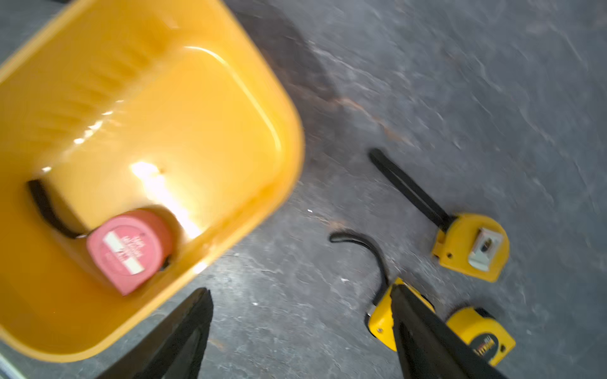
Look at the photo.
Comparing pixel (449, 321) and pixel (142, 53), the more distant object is pixel (449, 321).
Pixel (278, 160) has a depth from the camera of 20.4 cm.
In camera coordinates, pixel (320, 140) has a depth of 20.8 cm.
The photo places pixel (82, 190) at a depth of 19.8 cm.
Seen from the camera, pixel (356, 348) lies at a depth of 23.3 cm.
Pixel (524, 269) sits 23.3 cm from the camera.
